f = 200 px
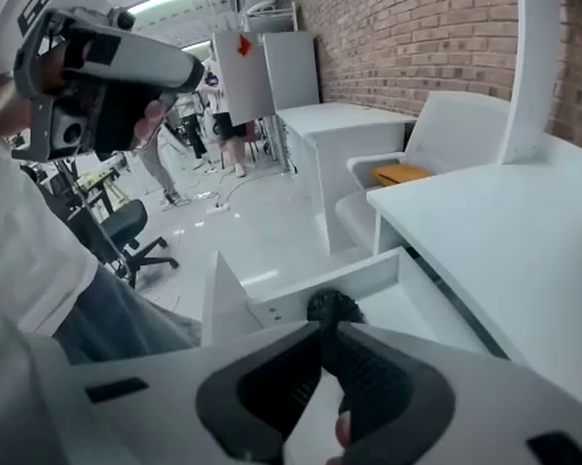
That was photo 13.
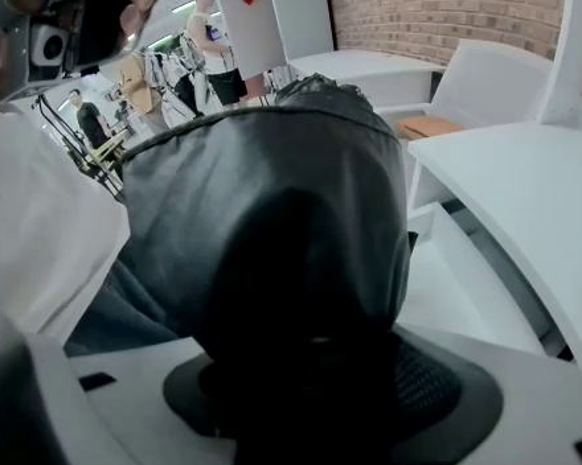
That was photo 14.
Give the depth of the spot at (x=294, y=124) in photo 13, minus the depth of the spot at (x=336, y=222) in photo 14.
0.894 metres
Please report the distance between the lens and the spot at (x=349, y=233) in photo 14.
~0.068 metres
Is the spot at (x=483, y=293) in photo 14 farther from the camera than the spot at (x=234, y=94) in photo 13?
No
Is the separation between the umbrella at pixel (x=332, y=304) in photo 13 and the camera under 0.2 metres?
No
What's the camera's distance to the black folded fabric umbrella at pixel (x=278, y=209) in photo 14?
~0.062 metres
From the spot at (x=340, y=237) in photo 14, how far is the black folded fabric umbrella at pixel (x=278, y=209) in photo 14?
~0.023 metres
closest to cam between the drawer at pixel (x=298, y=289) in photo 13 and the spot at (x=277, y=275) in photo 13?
The drawer at pixel (x=298, y=289) in photo 13
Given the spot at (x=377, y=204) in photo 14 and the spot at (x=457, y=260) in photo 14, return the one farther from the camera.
The spot at (x=457, y=260) in photo 14
